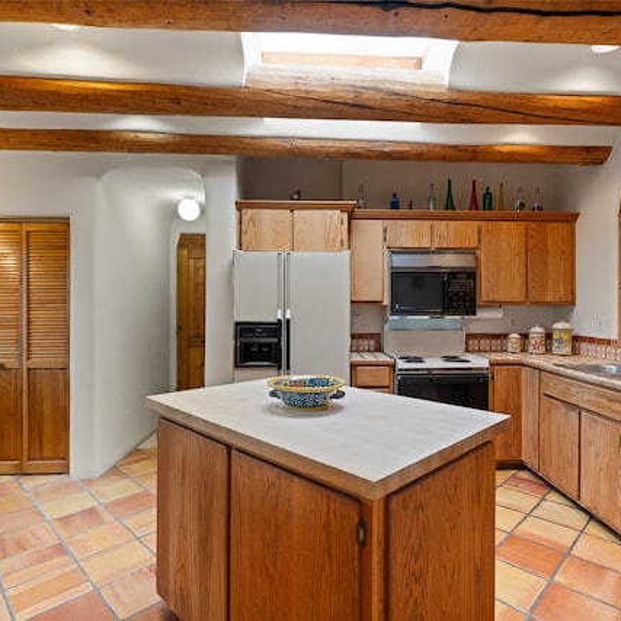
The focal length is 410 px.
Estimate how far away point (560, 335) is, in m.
3.666
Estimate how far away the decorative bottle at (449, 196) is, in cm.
390.8
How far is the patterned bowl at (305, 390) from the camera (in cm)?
157.3
